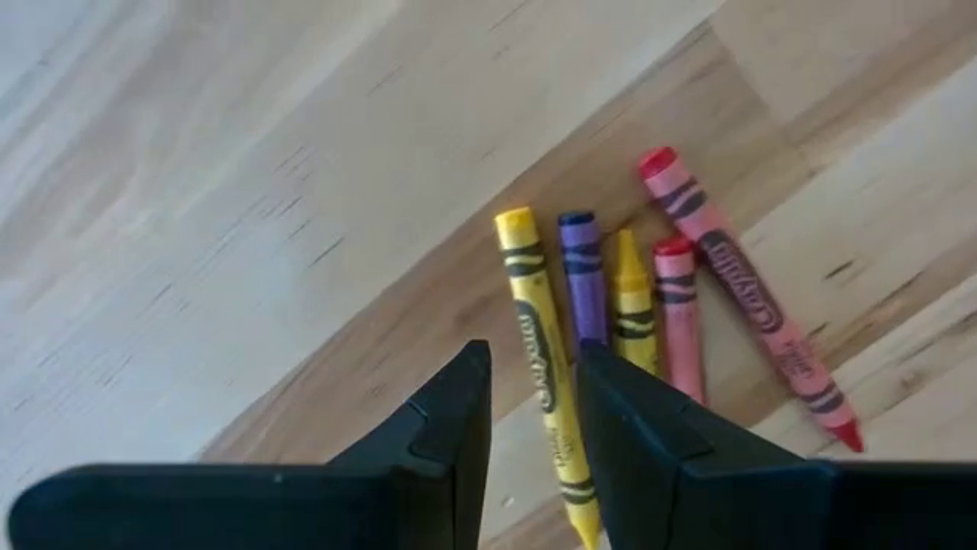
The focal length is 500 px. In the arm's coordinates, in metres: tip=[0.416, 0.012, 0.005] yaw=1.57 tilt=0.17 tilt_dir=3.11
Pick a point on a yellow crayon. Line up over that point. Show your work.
Yellow crayon: pixel (525, 306)
Spot straight below the gripper: (534, 354)
Offset right in the image ≈ -0.002 m
Offset up in the image ≈ 0.011 m
Image right, in the arm's axes = (cos(yaw), sin(yaw)) = (cos(1.57), sin(1.57)) = (0.001, 1.000)
Image up, in the arm's axes = (-sin(yaw), cos(yaw)) = (-1.000, 0.001)
Move = offset right × image right + offset up × image up = -0.002 × (0.001, 1.000) + 0.011 × (-1.000, 0.001) = (-0.011, -0.002) m
New position = tip + move = (0.416, 0.012) + (-0.011, -0.002) = (0.405, 0.010) m
Length of the move = √((-0.011)² + (-0.002)²) = 0.011 m
Lined up before moving (within 0.02 m)? 0.011 < 0.02, so yes
